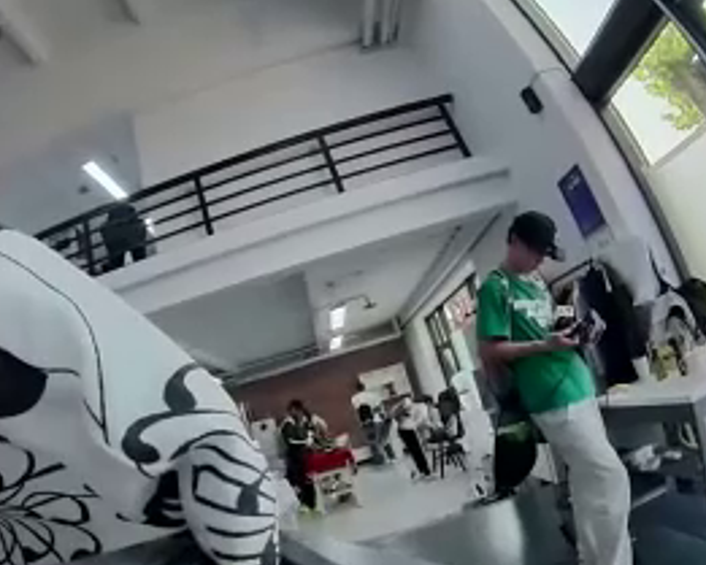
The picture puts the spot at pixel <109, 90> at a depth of 4.28 m.
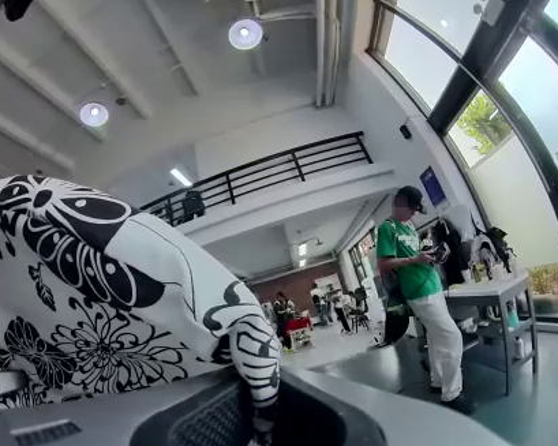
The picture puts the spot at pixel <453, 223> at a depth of 2.01 m.
